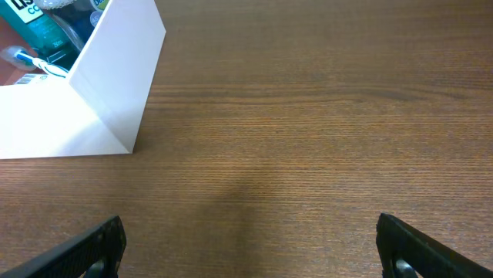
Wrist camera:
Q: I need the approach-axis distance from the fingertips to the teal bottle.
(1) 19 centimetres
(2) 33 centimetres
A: 1
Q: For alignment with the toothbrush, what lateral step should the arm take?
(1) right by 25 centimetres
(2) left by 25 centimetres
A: 2
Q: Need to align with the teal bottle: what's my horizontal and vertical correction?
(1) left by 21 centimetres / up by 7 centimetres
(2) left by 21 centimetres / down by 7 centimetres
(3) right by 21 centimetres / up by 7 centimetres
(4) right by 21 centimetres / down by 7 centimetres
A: 1
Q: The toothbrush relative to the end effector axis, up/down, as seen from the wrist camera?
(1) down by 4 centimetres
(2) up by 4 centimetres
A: 2
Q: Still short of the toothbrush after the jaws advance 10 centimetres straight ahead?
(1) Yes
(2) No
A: 1
